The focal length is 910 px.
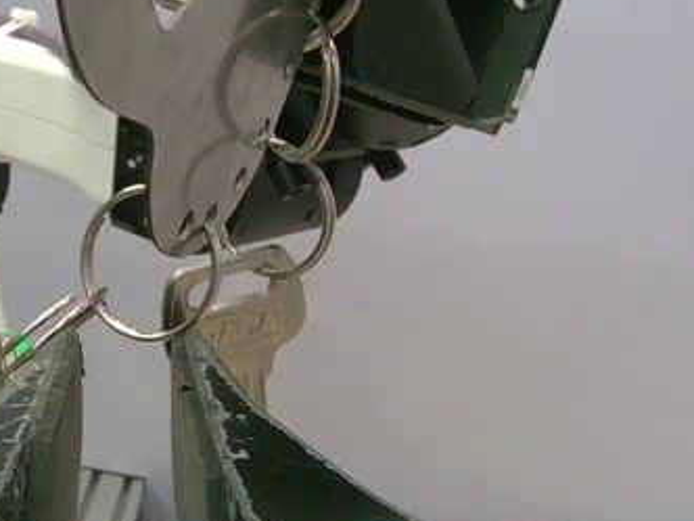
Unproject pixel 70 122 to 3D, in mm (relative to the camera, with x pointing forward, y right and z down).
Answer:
(358, -114, -57)

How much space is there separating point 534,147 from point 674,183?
107 millimetres

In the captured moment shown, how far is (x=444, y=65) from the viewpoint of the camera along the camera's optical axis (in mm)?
184

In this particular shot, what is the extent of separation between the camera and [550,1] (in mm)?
195

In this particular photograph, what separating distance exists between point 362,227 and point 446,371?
14.4cm

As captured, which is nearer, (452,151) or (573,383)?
(452,151)

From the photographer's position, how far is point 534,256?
0.756 m

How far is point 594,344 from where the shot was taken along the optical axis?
78.5 centimetres

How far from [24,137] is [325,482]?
0.327m

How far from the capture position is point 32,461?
3.46 inches

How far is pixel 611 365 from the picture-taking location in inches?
31.18

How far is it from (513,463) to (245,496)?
2.512 feet

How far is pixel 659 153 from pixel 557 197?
0.078 meters

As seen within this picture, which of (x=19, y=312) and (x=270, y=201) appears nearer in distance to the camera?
(x=270, y=201)

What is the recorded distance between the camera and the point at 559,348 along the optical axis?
2.575 feet

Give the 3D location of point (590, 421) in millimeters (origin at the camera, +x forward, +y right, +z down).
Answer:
(809, 194, 132)

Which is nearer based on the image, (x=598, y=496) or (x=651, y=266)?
(x=651, y=266)

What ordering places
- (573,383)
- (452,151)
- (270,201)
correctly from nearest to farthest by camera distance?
(270,201), (452,151), (573,383)

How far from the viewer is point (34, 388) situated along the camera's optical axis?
0.109 m

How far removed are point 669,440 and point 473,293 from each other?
0.683ft

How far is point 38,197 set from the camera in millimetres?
715

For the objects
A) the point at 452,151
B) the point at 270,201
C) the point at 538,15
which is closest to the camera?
the point at 538,15

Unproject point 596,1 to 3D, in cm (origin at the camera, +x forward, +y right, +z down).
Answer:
(69.2, 17.4, -18.7)
